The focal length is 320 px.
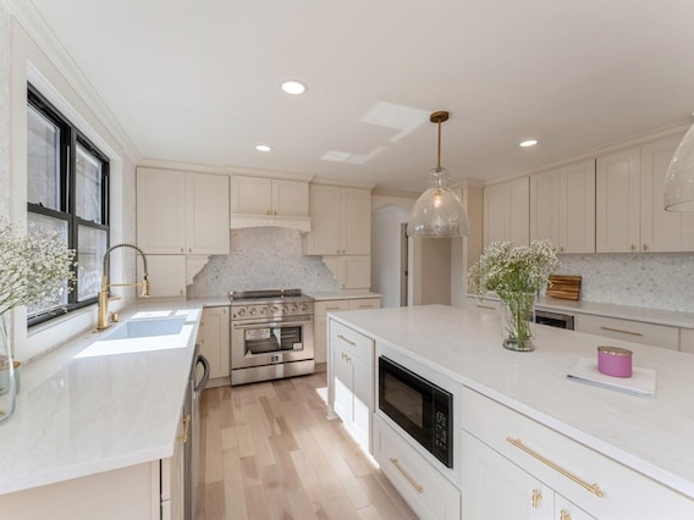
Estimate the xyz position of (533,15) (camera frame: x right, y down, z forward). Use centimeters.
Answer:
(79, -104, 134)

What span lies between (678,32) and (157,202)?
13.3ft

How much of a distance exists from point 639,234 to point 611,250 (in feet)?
0.82

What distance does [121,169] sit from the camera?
285cm

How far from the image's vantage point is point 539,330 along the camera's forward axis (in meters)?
1.91

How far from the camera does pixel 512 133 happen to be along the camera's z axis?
8.64 feet

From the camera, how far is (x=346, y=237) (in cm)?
429

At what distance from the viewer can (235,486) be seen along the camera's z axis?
1.89 m

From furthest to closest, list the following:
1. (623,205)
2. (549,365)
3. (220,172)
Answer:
(220,172)
(623,205)
(549,365)

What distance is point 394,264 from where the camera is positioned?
6044mm

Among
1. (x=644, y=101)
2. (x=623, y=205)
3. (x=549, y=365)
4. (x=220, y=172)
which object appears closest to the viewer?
(x=549, y=365)

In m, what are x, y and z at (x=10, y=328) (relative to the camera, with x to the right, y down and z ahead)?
(-1.37, 0.28, 1.30)

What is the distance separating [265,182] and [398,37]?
259 cm

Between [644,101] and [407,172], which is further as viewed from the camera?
[407,172]

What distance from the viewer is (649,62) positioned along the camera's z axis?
1.65 m

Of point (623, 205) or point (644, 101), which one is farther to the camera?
point (623, 205)

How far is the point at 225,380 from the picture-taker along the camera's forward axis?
343 cm

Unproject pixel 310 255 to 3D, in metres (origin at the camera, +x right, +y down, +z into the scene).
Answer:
(-0.48, -0.06, 4.21)

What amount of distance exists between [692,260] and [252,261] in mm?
4363

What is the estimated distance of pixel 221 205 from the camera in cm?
365

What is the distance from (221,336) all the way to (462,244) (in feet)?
11.0

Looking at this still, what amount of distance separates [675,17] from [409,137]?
161cm

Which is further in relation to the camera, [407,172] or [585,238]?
[407,172]
